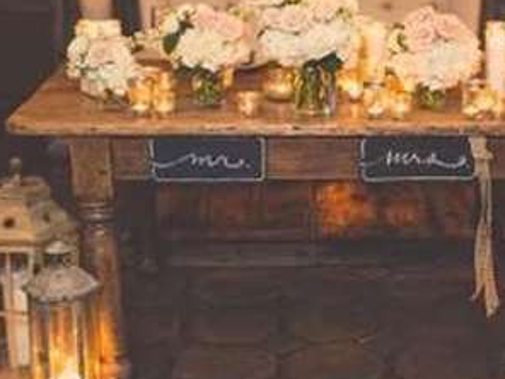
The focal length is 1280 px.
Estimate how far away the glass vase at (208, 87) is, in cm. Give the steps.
Edges: (208, 70), (208, 107)
Actual span ≈ 10.9 cm
Apparent span = 107 − 70 = 37 px
Distance from the camera = focal length × actual span / apparent span = 1280 × 10.9 / 37 = 377.1 cm
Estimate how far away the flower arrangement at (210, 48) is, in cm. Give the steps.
Edges: (203, 3), (204, 105)
Actual span ≈ 29.8 cm
Apparent span = √((204 − 203)² + (105 − 3)²) = 102 px
Distance from the camera = focal length × actual span / apparent span = 1280 × 29.8 / 102 = 374.0 cm
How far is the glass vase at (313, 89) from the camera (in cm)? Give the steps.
Edges: (314, 61), (314, 116)
Actual span ≈ 15.9 cm
Apparent span = 116 − 61 = 55 px
Distance from the camera = focal length × actual span / apparent span = 1280 × 15.9 / 55 = 370.0 cm
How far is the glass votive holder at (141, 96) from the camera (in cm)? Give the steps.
Edges: (140, 78), (140, 114)
Actual span ≈ 10.4 cm
Apparent span = 114 − 78 = 36 px
Distance from the camera = focal length × actual span / apparent span = 1280 × 10.4 / 36 = 369.8 cm
